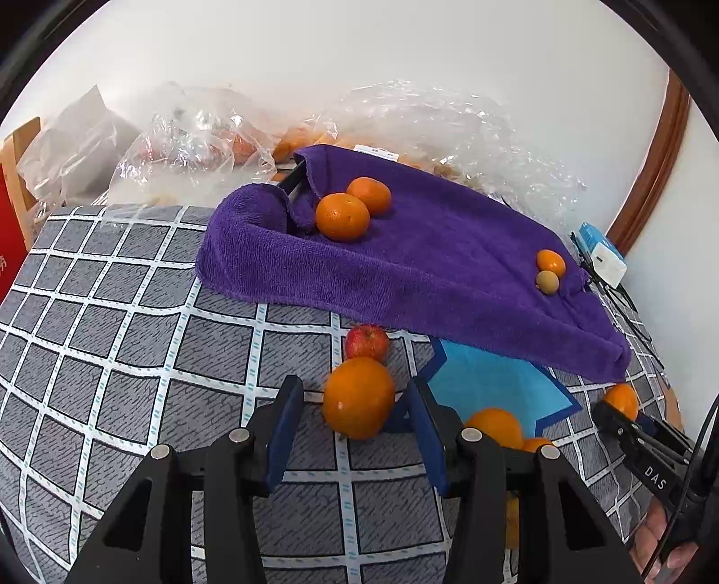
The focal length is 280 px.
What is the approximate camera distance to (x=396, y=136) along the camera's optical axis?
12.68 inches

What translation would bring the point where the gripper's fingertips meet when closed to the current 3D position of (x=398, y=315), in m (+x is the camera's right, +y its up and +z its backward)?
(0.025, 0.033, -0.024)

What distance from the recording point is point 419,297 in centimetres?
14.8

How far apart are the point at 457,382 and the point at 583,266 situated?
1.375 feet

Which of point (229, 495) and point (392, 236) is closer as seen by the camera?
point (229, 495)

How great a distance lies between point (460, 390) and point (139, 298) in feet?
0.66

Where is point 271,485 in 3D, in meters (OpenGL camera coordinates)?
(-0.023, -0.047, -0.062)

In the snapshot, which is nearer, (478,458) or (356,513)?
(478,458)

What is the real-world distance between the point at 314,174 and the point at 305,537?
263 mm

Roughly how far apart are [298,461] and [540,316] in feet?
0.54

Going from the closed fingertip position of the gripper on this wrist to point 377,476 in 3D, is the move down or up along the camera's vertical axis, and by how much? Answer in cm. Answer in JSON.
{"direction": "down", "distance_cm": 3.7}

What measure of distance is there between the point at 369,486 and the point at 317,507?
24 mm

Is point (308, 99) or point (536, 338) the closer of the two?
point (536, 338)

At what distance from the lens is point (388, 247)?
21.0 centimetres

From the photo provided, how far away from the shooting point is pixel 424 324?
0.519ft

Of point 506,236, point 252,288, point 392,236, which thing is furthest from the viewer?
point 506,236

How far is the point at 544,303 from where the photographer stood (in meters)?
0.22

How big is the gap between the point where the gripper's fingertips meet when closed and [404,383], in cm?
2.8

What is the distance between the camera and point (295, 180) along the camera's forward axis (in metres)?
0.21

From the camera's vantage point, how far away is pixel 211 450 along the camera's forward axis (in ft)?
0.21

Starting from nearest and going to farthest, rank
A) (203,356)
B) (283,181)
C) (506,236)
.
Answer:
1. (203,356)
2. (283,181)
3. (506,236)

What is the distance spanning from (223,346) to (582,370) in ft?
0.88

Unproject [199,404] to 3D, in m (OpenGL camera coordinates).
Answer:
(-0.070, -0.042, -0.106)

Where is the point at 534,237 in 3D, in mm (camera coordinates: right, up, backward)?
(233, 97, -295)

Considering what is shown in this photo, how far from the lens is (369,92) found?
0.28 meters

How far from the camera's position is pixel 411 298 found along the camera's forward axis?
149 millimetres

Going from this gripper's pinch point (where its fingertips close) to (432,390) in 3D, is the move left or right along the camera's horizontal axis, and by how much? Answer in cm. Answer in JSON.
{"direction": "right", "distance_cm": 4.2}
